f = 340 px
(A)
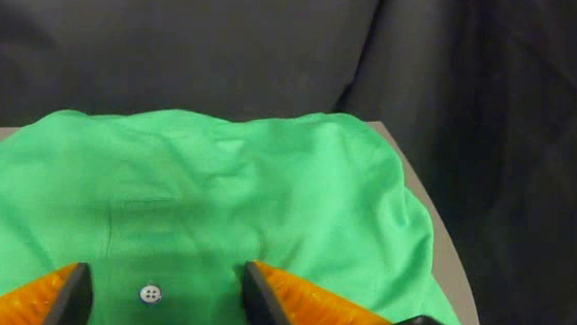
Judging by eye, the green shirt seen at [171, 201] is 16.5 centimeters from the camera.
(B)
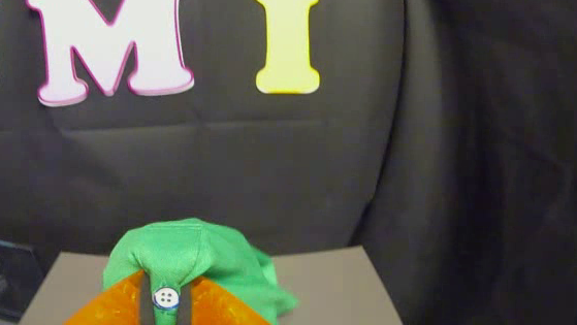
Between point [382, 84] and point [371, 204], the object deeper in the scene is point [371, 204].
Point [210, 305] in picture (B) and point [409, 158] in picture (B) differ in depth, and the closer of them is point [210, 305] in picture (B).
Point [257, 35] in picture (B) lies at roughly 71.2 centimeters from the camera.
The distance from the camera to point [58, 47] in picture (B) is 55.7 centimeters.
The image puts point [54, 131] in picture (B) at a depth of 63.0 centimeters.
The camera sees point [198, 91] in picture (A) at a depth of 71.9 centimeters.
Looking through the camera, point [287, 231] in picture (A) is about 17.4 centimeters away.
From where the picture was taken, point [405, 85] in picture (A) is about 74.2 centimeters away.
